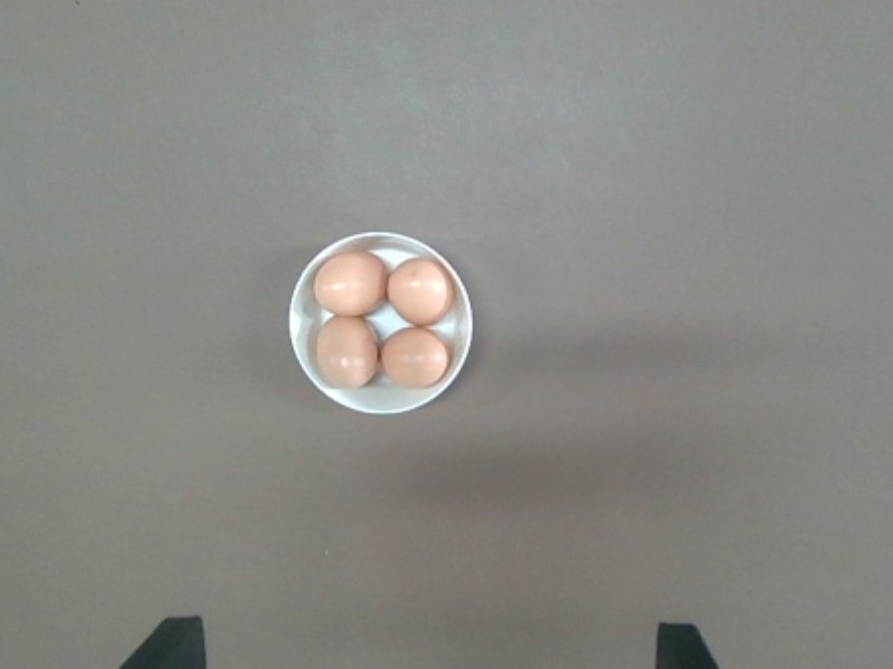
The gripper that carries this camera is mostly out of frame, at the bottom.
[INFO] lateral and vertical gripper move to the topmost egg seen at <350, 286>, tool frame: Left by 3.0 in, up by 2.7 in
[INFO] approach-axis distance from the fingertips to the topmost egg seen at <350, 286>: 13.4 in
